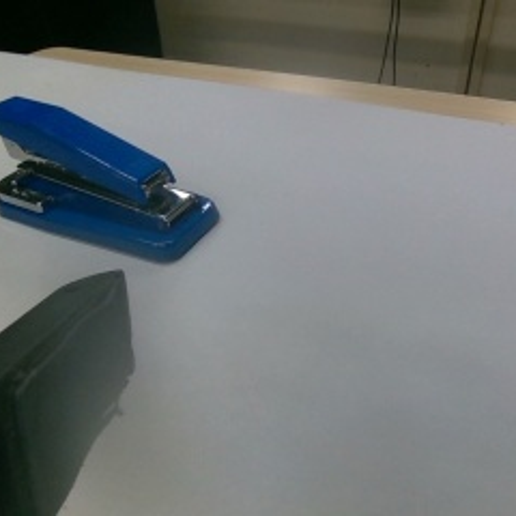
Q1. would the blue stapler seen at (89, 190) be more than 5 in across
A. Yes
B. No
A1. B

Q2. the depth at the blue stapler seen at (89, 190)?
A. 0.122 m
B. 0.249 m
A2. B

